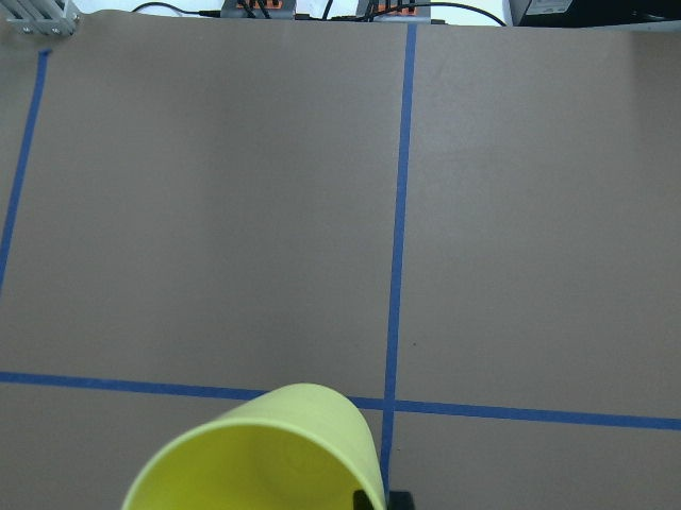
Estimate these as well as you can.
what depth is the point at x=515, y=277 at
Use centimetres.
47.2cm.
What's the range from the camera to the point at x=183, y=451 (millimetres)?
167mm.
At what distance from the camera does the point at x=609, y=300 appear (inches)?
18.3in.
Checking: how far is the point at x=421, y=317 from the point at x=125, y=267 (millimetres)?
296mm.
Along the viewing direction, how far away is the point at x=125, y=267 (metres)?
0.487m.
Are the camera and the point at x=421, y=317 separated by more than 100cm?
Nope.
